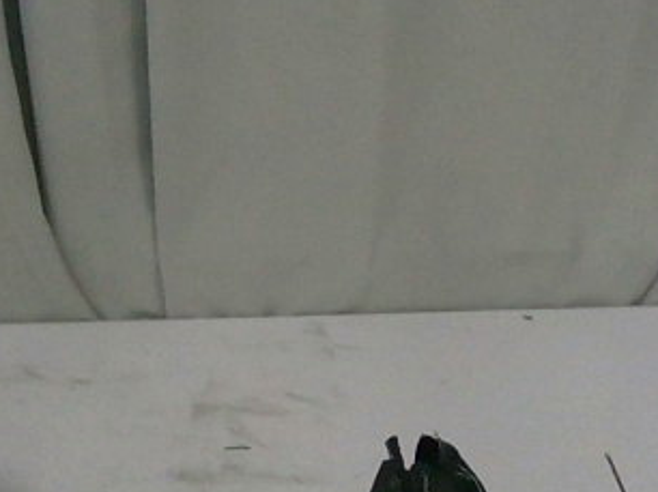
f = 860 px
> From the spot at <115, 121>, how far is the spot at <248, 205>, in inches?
3.8 inches.
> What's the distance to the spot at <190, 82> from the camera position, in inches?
18.8 inches.
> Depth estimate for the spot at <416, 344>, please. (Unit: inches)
22.5 inches.
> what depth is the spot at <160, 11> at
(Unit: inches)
17.8 inches.
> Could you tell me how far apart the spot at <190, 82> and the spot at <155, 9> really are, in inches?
1.8 inches.
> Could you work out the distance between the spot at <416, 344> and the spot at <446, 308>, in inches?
1.7 inches.
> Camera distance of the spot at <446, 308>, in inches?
23.6 inches.
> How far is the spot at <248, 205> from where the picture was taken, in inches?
20.9 inches.
